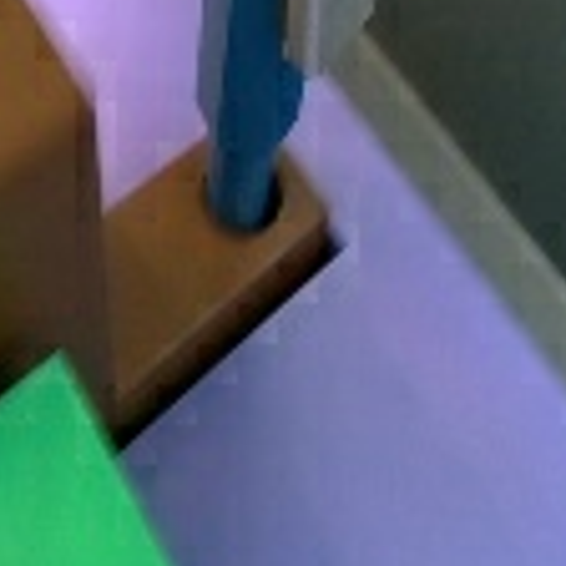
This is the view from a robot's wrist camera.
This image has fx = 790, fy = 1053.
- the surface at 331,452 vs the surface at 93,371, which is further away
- the surface at 331,452
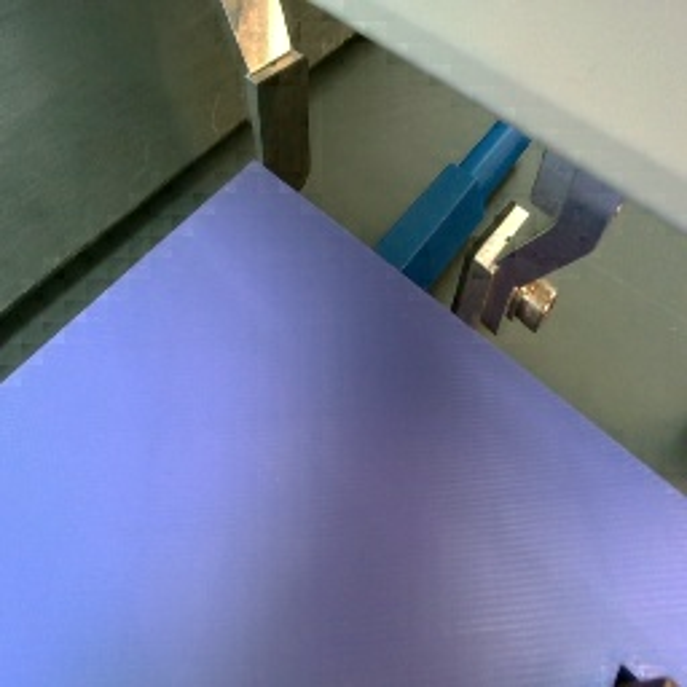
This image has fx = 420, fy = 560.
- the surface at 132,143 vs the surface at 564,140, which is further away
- the surface at 132,143
